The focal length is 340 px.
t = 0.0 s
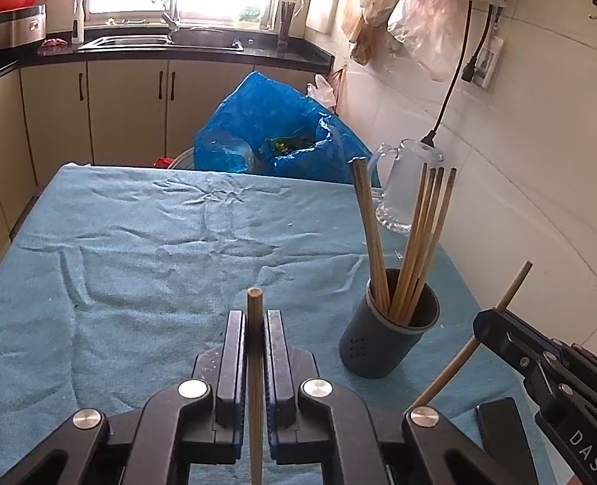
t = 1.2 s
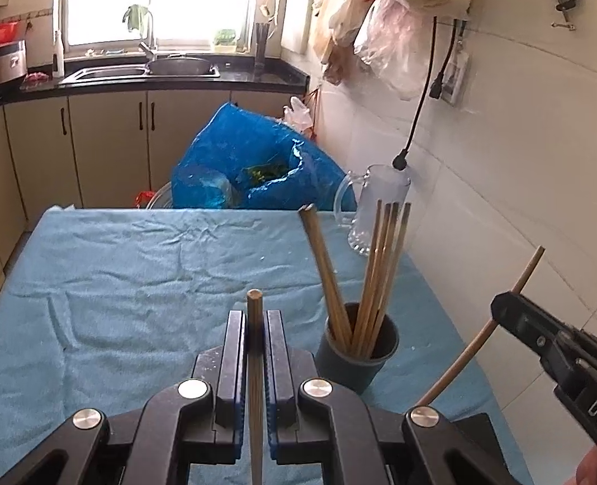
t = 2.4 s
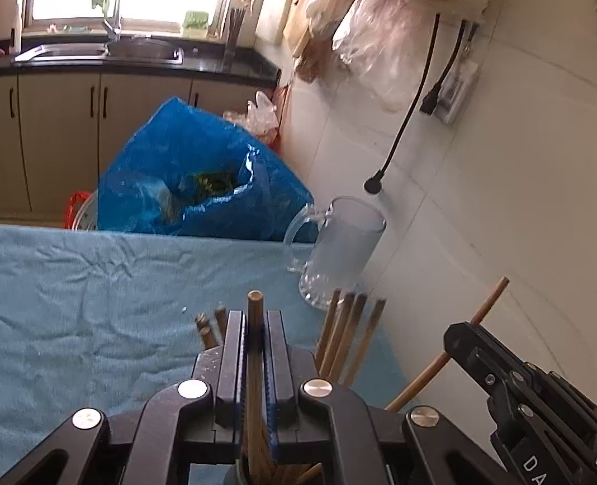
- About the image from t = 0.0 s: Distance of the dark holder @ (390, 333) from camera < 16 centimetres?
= no
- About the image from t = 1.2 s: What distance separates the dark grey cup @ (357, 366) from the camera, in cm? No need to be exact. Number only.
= 32
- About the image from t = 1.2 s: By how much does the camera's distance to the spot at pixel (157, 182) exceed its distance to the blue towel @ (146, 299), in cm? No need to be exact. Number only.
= 108
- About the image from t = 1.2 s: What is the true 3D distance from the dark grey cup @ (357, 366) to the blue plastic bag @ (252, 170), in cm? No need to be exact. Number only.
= 71
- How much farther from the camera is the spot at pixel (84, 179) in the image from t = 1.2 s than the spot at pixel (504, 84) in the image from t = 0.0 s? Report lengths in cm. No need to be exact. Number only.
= 87
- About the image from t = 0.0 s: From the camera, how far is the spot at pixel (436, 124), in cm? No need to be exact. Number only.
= 74
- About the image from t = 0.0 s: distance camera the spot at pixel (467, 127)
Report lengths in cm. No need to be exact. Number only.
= 66
